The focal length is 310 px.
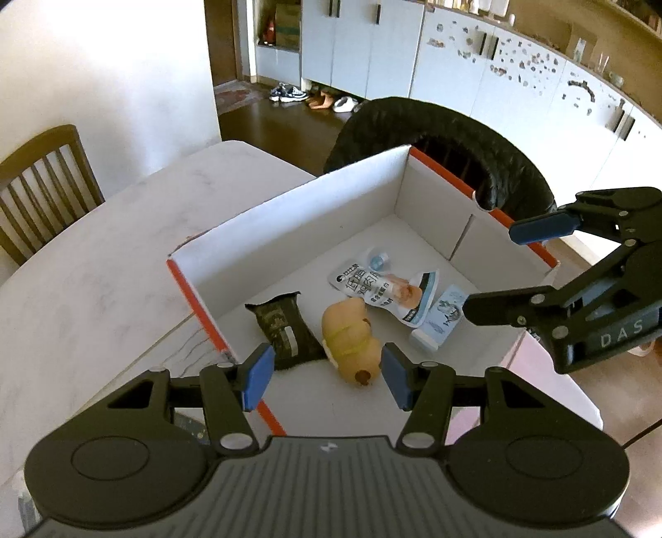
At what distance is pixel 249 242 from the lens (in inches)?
10.47

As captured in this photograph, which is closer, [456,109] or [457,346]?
[457,346]

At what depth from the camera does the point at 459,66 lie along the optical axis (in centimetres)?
131.8

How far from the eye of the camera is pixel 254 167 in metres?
0.46

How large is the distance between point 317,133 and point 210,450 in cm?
215.5

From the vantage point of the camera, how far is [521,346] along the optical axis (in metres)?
0.30

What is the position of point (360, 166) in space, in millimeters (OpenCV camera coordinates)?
(32, -110, 294)

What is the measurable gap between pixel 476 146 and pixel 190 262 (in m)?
0.54

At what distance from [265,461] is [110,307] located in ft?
1.15

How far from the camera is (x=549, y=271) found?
9.48 inches

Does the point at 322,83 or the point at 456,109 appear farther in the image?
the point at 322,83

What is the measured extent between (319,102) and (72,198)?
194.0 centimetres

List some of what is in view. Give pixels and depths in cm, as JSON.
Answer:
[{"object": "toy", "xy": [350, 342], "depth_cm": 25.4}]

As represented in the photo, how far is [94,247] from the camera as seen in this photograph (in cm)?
35.3

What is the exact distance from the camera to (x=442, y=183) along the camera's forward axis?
31.0 centimetres

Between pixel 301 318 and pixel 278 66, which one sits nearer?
pixel 301 318

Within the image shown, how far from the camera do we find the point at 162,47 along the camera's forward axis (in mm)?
731

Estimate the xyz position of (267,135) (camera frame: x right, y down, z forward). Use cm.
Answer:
(-41.1, -96.2, 193.7)
